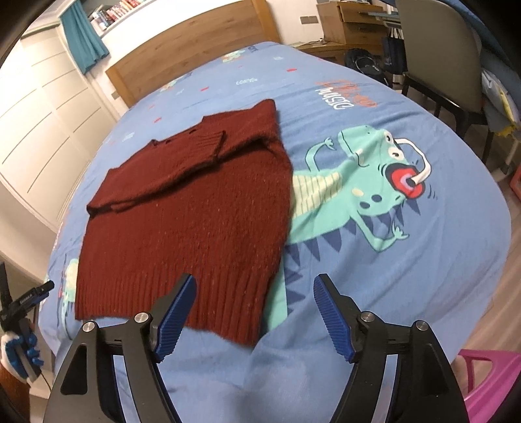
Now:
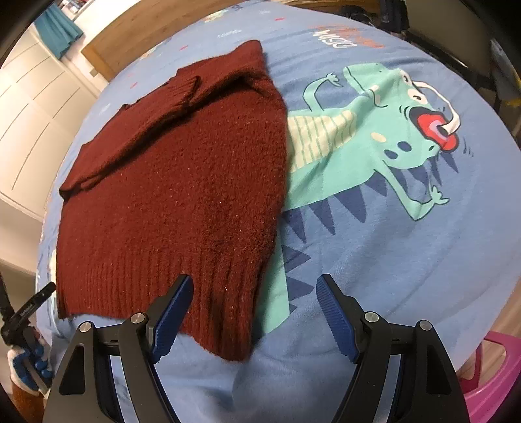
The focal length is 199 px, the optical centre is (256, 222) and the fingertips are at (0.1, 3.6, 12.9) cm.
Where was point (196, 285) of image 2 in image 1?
[222, 291]
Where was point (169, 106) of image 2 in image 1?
[202, 156]
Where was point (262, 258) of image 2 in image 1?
[271, 274]
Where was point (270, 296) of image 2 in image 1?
[274, 301]
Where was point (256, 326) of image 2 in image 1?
[263, 323]
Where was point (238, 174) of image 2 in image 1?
[256, 218]
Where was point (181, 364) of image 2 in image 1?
[198, 357]
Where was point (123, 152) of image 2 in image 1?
[160, 187]
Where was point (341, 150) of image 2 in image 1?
[328, 203]
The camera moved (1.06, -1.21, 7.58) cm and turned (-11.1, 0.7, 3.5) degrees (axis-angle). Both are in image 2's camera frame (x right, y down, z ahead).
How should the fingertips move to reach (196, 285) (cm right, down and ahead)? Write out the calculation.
Same point in image 1: (222, 291)
Lens distortion: small
Without the rotation = (222, 291) rotated by (11.1, -0.7, -3.5) degrees = (224, 252)
Disparity in y = 252 − 285 = -33 px
Pixels from centre = 252 − 222 = 30 px
Depth = (focal length × move down − pixels from centre × move ahead) ÷ disparity = (199 × (-1.21) − 30 × 7.58) ÷ (-33) = (-240.79 − 227.4) ÷ (-33) = -468.19 ÷ (-33) = 14.2 cm
Right of the camera ≈ -4.7 cm
Down from the camera ≈ 4.8 cm
From the fingertips = (right, down, depth) − fingertips = (-4.7, 4.8, 14.2) − (0.1, 3.6, 12.9) = (-4.8, 1.2, 1.3) cm
Between the fingers? maybe
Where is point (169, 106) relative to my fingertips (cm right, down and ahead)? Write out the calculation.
Same point in image 1: (202, 156)
Lens distortion: too large to triangulate
Depth ≈ 20.7 cm
Right of the camera ≈ -11.4 cm
Down from the camera ≈ -15.1 cm
From the fingertips = (right, down, depth) − fingertips = (-11.4, -15.1, 20.7) − (0.1, 3.6, 12.9) = (-11.5, -18.7, 7.8) cm
Between the fingers? no
